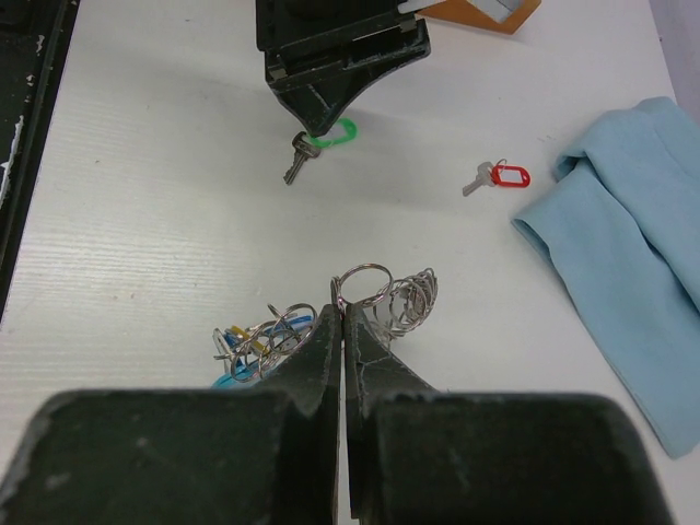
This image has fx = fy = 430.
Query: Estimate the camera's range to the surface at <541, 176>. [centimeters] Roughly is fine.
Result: 44cm, roughly.
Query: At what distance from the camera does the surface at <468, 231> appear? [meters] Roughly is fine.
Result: I'd say 0.39m.
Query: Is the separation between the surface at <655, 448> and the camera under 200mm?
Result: no
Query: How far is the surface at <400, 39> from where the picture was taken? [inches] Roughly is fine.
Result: Estimated at 9in.
